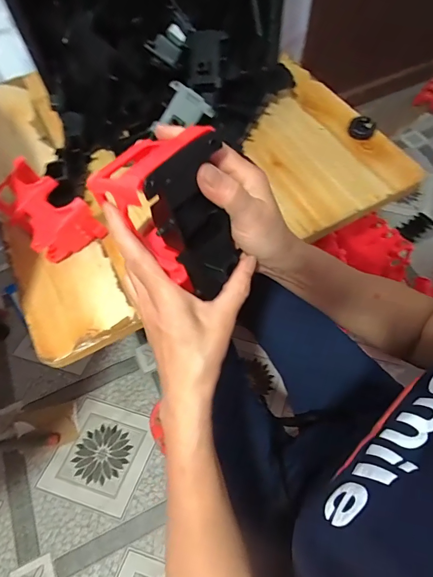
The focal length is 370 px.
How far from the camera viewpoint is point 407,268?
989 millimetres

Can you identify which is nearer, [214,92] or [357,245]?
[214,92]

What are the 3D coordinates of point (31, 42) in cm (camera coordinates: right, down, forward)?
(-26.9, -35.8, 53.6)

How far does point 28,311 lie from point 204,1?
2.086ft

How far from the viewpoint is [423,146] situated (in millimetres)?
1503

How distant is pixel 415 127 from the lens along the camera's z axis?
1.488 m

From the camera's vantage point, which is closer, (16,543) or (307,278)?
(307,278)

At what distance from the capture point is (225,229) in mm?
295

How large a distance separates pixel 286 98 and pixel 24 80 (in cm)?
53.4

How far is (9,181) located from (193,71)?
336 millimetres

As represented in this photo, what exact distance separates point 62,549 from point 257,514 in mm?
627

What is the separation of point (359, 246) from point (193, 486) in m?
0.856

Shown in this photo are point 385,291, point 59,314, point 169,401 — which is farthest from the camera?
point 59,314

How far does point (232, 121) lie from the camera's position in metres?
0.620

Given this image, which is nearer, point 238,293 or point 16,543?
point 238,293

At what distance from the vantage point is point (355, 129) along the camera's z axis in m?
0.653

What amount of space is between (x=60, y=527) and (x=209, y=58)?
0.992 meters

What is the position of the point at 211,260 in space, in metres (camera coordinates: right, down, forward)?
(-0.004, -0.022, 0.291)

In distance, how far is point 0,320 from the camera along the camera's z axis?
3.570ft

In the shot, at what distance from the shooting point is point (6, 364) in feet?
3.344

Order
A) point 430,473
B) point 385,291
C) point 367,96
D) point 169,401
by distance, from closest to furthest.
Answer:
point 430,473
point 169,401
point 385,291
point 367,96

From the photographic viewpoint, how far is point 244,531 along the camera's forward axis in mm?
409

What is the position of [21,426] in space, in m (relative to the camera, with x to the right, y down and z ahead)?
(-0.484, 0.344, 0.916)
